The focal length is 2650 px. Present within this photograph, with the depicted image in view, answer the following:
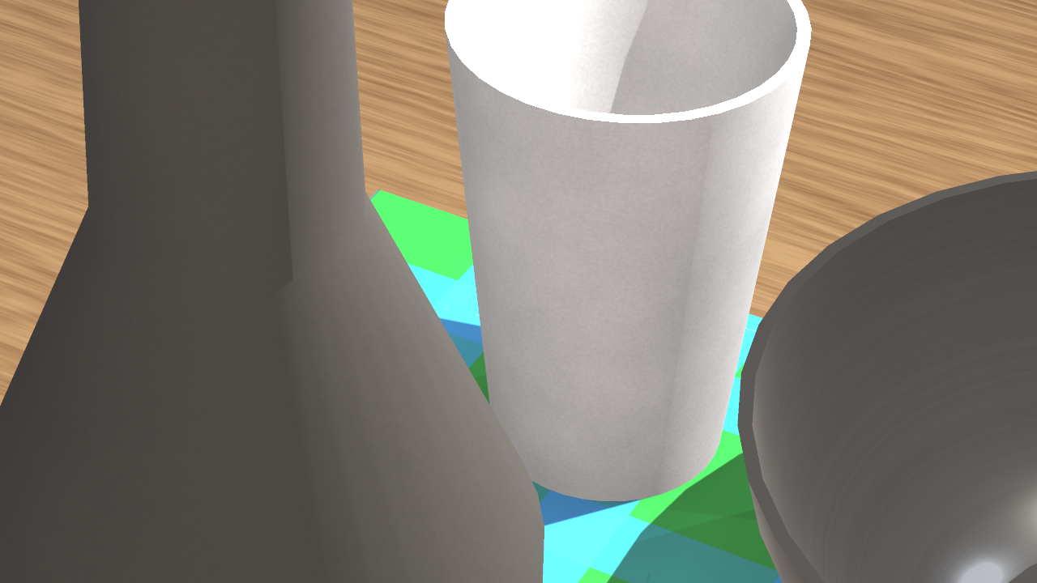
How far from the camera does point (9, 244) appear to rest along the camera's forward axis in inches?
71.94

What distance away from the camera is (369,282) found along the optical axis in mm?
304

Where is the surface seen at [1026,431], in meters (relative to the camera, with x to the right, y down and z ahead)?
(0.118, 0.033, 0.616)

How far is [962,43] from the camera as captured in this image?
2.058 m

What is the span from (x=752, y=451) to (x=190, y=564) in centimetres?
24.3

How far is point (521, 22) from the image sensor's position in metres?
0.604

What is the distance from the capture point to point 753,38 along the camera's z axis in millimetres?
597

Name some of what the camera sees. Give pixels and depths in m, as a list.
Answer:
- cup [619, 219]: 0.560 m

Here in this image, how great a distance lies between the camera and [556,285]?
577 mm

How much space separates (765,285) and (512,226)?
1.245 metres

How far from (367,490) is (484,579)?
23mm

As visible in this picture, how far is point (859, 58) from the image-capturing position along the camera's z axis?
2038 millimetres

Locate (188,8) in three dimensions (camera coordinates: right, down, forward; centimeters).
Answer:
(-3.4, -2.9, 27.4)

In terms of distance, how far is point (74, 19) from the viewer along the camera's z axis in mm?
2060

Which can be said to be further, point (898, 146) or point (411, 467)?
point (898, 146)

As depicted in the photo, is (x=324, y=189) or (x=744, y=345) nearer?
(x=324, y=189)

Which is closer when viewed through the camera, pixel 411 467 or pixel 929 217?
pixel 411 467
